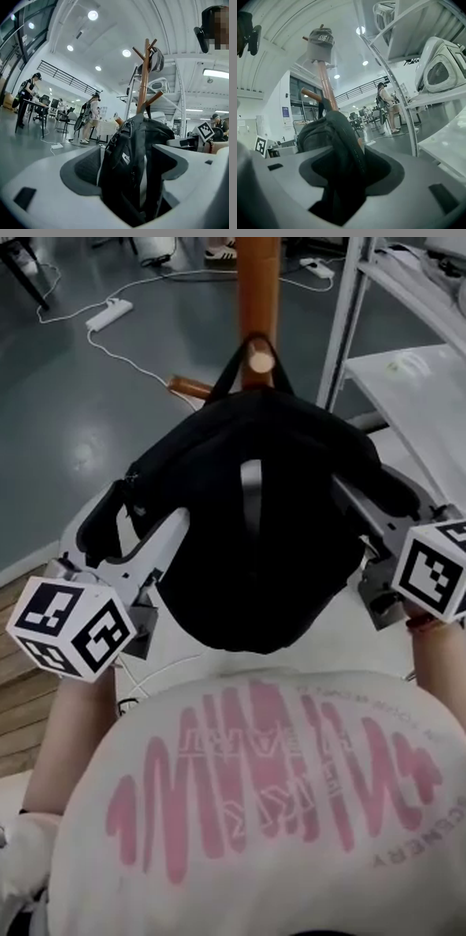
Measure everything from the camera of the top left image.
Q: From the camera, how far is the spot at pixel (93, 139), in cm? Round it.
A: About 224 cm.
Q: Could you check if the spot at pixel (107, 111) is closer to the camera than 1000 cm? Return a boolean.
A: True
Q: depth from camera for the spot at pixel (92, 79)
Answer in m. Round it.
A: About 5.59 m.
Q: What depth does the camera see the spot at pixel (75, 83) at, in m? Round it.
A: About 4.76 m.
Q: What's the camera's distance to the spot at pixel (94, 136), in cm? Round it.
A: About 234 cm.
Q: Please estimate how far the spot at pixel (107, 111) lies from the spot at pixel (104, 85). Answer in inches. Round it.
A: About 103 in.
